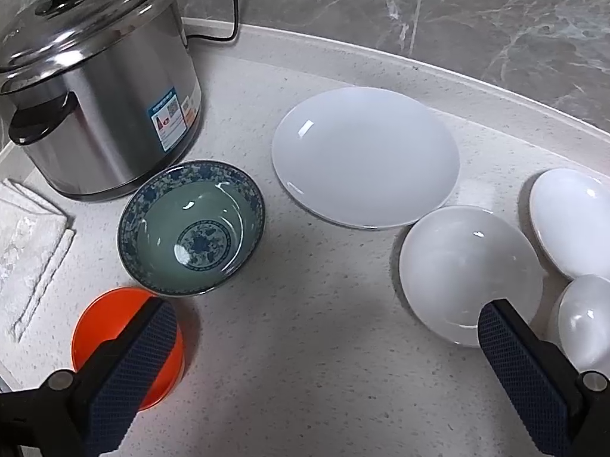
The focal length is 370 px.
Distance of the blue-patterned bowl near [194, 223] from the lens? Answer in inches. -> 16.1
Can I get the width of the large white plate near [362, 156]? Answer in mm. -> 258
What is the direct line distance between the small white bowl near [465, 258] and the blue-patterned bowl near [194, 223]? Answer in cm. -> 32.9
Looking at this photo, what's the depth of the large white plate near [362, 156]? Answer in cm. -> 51.4
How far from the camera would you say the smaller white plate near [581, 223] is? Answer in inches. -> 18.1
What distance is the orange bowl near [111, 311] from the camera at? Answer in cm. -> 31.9
